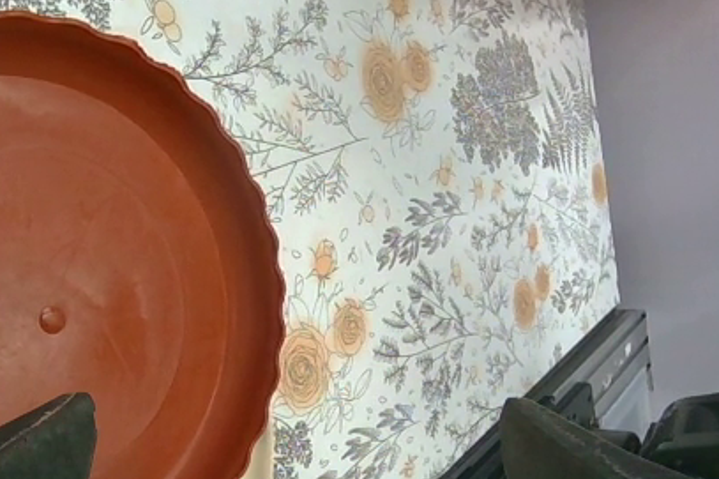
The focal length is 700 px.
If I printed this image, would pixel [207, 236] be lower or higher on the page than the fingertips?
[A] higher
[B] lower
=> A
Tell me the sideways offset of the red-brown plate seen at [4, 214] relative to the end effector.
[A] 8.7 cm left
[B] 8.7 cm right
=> A
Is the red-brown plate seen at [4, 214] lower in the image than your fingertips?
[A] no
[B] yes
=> A
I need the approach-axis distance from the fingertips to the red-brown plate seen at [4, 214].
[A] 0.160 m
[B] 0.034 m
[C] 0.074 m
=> C
